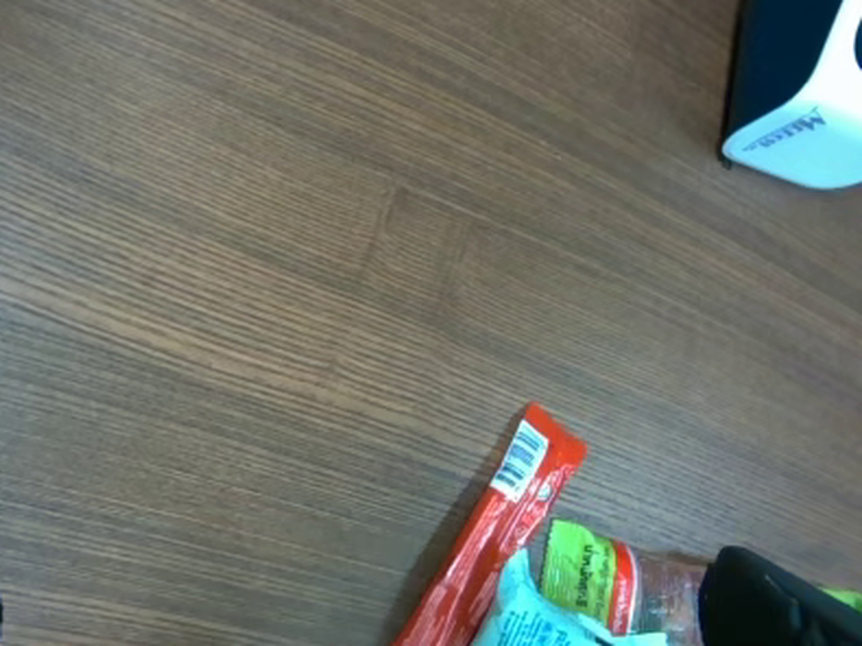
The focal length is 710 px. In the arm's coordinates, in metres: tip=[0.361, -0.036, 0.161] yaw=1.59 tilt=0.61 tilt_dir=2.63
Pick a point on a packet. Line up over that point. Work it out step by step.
Packet: at (542, 457)
Going straight down, the gripper lands at: (187, 455)
Error right in the image ≈ 0.150 m
Error up in the image ≈ -0.004 m
Image right, in the arm's axes = (cos(yaw), sin(yaw)) = (cos(1.59), sin(1.59)) = (-0.019, 1.000)
Image up, in the arm's axes = (-sin(yaw), cos(yaw)) = (-1.000, -0.019)
Move = error right × image right + error up × image up = 0.150 × (-0.019, 1.000) + (-0.004) × (-1.000, -0.019) = (0.001, 0.150) m
New position = tip + move = (0.361, -0.036) + (0.001, 0.150) = (0.362, 0.114) m
Distance to move = √(0.001² + 0.150²) = 0.150 m
Lined up already (within 0.02 m)? 0.150 ≥ 0.02, so no
